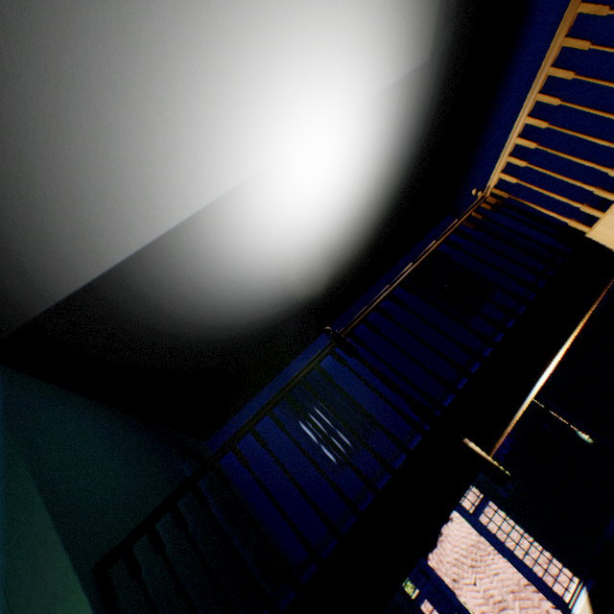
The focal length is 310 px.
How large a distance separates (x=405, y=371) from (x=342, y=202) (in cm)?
443

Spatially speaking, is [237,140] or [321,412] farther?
[321,412]

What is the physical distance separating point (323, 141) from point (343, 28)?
1.15m

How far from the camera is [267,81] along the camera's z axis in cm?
312

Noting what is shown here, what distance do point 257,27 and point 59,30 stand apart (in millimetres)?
1581

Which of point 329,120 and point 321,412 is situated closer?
point 329,120

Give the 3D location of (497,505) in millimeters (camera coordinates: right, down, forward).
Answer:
(3761, 3912, 6062)

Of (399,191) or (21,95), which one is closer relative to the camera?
(21,95)

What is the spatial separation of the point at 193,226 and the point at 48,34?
1800 millimetres

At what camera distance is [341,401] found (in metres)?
7.02

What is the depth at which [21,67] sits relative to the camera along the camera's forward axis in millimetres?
1946

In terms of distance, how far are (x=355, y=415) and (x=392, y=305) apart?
10.7ft

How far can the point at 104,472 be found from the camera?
302 cm

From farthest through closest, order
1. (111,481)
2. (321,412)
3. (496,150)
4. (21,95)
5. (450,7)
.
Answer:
(496,150) > (321,412) > (450,7) > (111,481) > (21,95)

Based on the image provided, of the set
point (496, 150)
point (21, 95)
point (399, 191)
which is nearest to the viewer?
point (21, 95)

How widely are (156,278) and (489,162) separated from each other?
8.69 m

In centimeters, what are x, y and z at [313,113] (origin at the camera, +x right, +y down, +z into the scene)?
(8, -238, 377)

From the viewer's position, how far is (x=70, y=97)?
2.18 meters

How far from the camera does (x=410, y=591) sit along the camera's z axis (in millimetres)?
11680

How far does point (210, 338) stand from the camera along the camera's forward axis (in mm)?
4961

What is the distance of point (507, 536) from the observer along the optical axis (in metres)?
8.59

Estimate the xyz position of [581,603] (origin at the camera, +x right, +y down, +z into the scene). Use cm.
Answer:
(458, 495, 512)

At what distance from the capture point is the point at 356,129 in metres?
4.49
